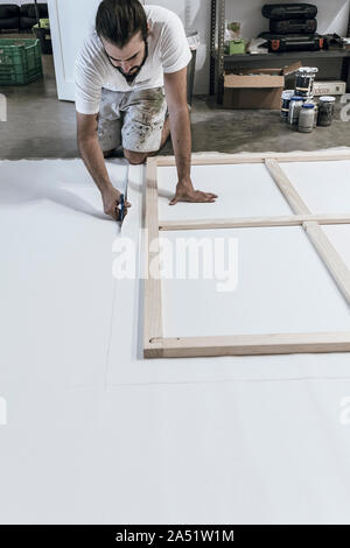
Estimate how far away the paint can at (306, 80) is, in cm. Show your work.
Opposite edges: (306, 66), (306, 98)
Real span ≈ 23.7 cm
Span in the image = 98 - 66 = 32 px
Focal length ≈ 480 px
Distance = focal length · real span / span in the image = 480 · 23.7 / 32 = 355.5 cm
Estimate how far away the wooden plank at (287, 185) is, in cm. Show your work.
Opposite edges: (266, 159), (304, 215)
Real span ≈ 32.8 cm
Span in the image = √((304 - 266)² + (215 - 159)²) = 68 px
Distance = focal length · real span / span in the image = 480 · 32.8 / 68 = 231.5 cm
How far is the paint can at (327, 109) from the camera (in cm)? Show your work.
Opposite edges: (327, 96), (324, 126)
Real span ≈ 23.0 cm
Span in the image = √((327 - 324)² + (126 - 96)²) = 30 px
Distance = focal length · real span / span in the image = 480 · 23.0 / 30 = 368.0 cm
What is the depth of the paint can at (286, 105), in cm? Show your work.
Opposite edges: (291, 89), (283, 120)
Real span ≈ 24.6 cm
Span in the image = √((291 - 283)² + (120 - 89)²) = 32 px
Distance = focal length · real span / span in the image = 480 · 24.6 / 32 = 369.0 cm
